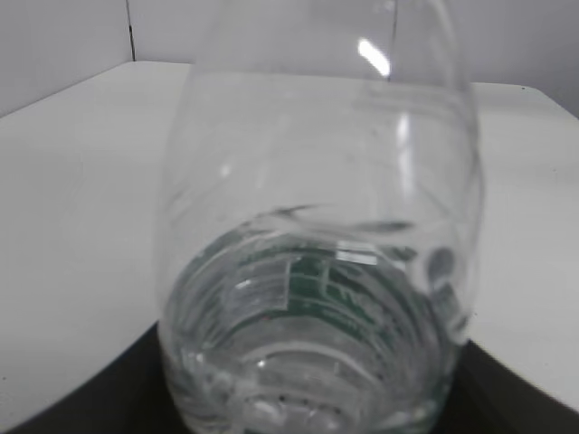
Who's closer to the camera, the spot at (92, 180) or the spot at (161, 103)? Going with the spot at (92, 180).
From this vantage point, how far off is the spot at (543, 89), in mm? 589 mm from the camera.
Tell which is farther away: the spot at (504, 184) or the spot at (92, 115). The spot at (92, 115) is deeper.
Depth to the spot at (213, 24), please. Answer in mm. Depth: 541 mm.
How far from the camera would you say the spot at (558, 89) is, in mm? Close to 587 mm.
